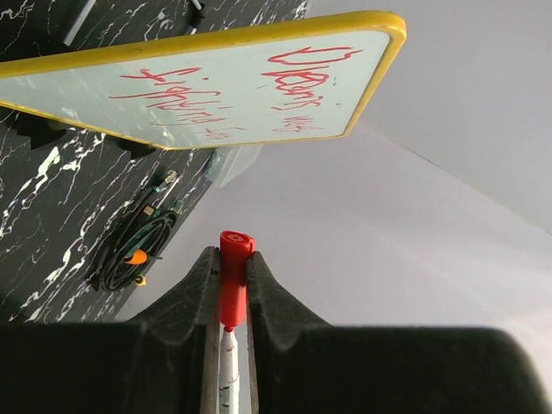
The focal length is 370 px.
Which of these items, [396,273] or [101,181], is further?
[396,273]

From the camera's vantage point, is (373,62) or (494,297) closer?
(373,62)

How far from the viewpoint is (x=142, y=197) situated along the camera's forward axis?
0.518 meters

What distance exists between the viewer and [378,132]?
94.3cm

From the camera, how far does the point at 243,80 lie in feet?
0.632

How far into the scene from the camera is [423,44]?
67.1 cm

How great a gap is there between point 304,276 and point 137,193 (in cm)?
47.3

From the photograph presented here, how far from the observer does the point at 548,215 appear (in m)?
0.860

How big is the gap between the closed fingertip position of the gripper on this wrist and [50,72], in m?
0.113

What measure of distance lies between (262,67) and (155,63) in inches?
1.92

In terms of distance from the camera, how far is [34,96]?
18.4 centimetres

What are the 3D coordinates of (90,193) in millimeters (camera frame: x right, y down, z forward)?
(-200, -14, 383)

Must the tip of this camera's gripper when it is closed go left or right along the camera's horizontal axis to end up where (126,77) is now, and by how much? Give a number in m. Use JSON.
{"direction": "left", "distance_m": 0.053}

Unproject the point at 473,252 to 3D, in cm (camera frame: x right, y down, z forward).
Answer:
(45.6, 10.5, 90.8)

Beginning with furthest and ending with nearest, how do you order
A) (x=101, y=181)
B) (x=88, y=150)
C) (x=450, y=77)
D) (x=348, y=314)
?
(x=348, y=314) → (x=450, y=77) → (x=101, y=181) → (x=88, y=150)

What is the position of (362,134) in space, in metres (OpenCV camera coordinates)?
(0.214, -0.180, 0.960)

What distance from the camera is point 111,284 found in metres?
0.564

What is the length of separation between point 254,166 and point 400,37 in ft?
2.523

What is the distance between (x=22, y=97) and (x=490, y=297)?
3.181 ft

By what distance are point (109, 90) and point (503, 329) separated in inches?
37.81

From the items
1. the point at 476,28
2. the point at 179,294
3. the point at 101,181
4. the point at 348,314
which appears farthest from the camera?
the point at 348,314

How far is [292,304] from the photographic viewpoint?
0.292ft

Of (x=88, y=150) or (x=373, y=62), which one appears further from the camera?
(x=88, y=150)

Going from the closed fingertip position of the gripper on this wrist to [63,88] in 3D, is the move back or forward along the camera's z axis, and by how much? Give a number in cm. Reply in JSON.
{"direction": "forward", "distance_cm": 2.8}

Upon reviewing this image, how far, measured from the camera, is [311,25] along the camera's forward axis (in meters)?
0.141

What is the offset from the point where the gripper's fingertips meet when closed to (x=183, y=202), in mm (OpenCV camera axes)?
(-167, -29, 578)

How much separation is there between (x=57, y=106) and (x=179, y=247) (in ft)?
2.170
